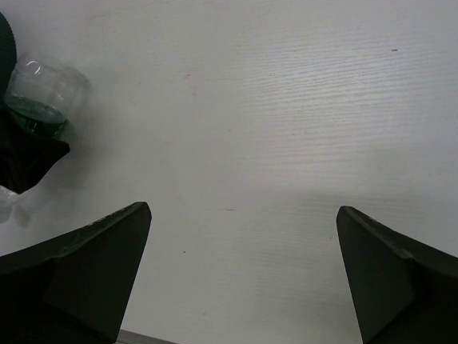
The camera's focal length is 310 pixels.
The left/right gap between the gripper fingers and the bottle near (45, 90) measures 11.0 inches to the left.
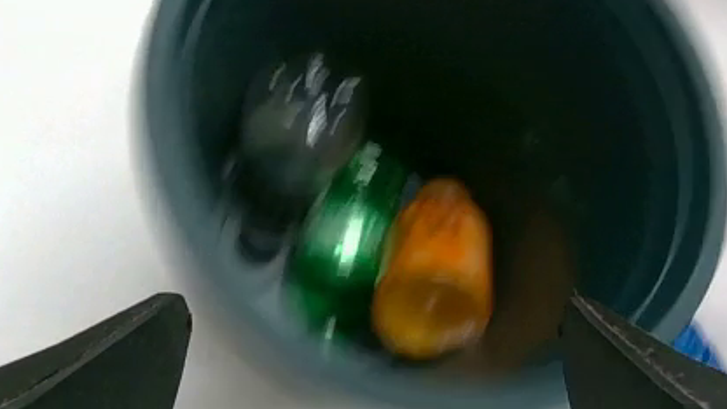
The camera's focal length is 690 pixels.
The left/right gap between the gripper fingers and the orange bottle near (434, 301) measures 1.0 inches to the right.
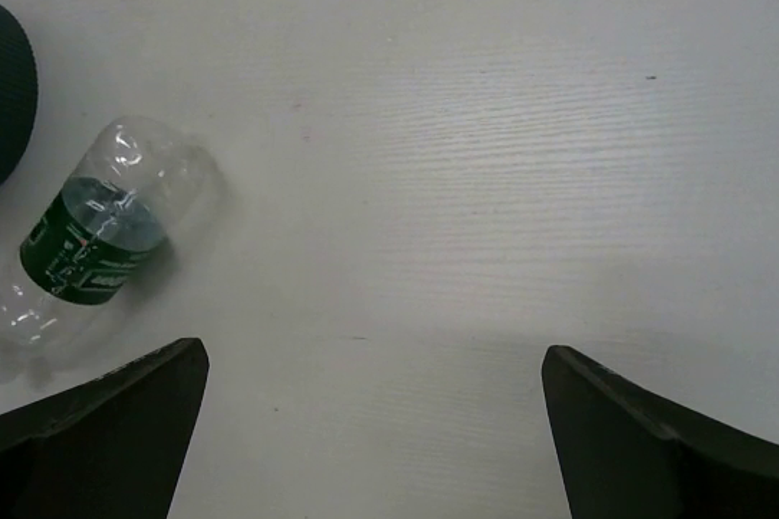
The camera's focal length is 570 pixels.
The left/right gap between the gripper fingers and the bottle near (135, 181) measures 6.4 inches to the left.
